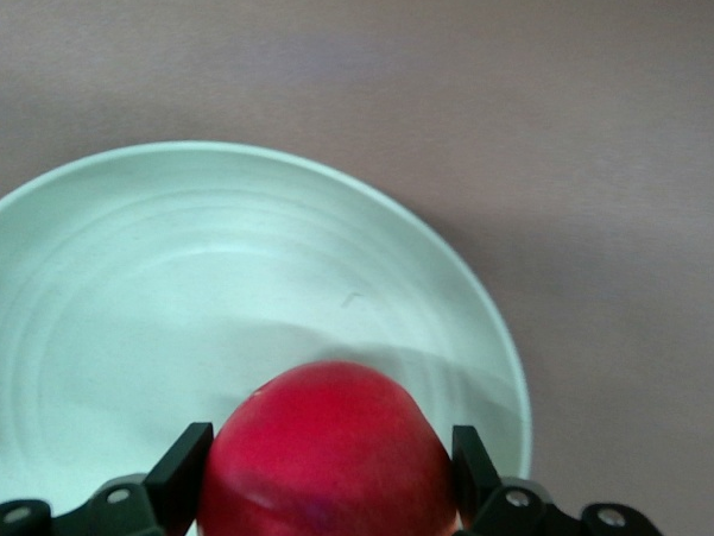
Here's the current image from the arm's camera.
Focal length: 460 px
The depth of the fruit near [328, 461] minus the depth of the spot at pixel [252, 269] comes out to -65 millimetres.
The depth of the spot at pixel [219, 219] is 170 millimetres.
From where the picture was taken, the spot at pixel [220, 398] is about 187 millimetres away.
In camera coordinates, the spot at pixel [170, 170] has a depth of 159 millimetres.
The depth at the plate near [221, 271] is 176 millimetres.
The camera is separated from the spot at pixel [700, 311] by 182 millimetres.
